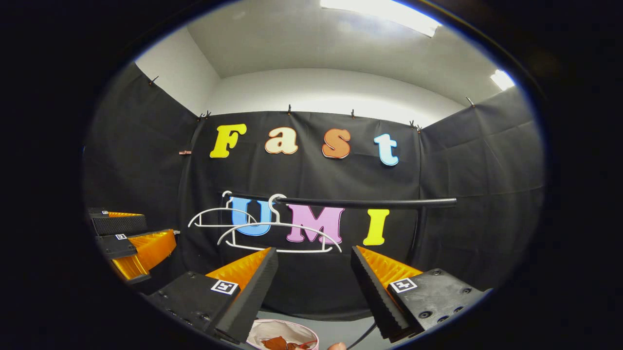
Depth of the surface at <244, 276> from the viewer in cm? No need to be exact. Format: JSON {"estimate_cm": 8}
